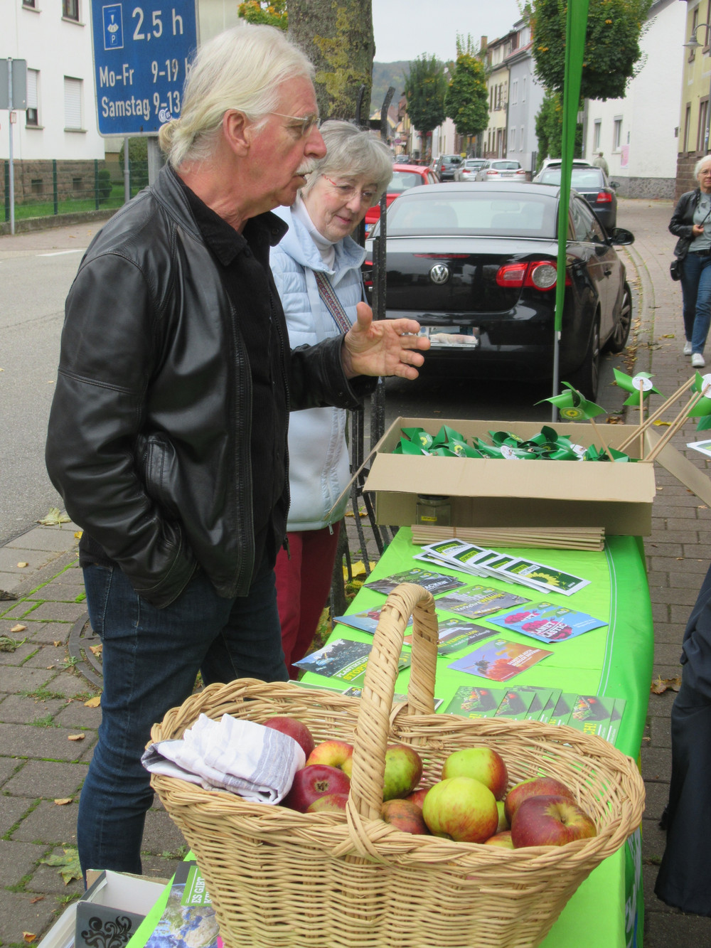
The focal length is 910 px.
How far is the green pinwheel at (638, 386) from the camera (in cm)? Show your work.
Endpoints: (613, 368), (662, 395)
Actual size ≈ 18.6 cm
Size in the image = sqrt((662 - 613)^2 + (395 - 368)^2) = 56 px
Depth = focal length * actual size / size in the image = 910 * 18.6 / 56 = 302.2 cm
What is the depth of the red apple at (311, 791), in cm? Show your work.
Endpoints: (281, 802), (350, 784)
Actual size ≈ 9.6 cm
Size in the image = sqrt((350 - 281)^2 + (802 - 784)^2) = 71 px
Depth = focal length * actual size / size in the image = 910 * 9.6 / 71 = 123.0 cm
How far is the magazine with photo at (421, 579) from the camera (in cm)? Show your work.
Endpoints: (365, 582), (463, 584)
Actual size ≈ 26.5 cm
Size in the image = sqrt((463 - 365)^2 + (584 - 582)^2) = 98 px
Depth = focal length * actual size / size in the image = 910 * 26.5 / 98 = 246.1 cm
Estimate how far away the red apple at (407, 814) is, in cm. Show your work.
Endpoints: (381, 816), (427, 828)
Actual size ≈ 6.3 cm
Size in the image = sqrt((427 - 381)^2 + (828 - 816)^2) = 48 px
Depth = focal length * actual size / size in the image = 910 * 6.3 / 48 = 119.4 cm
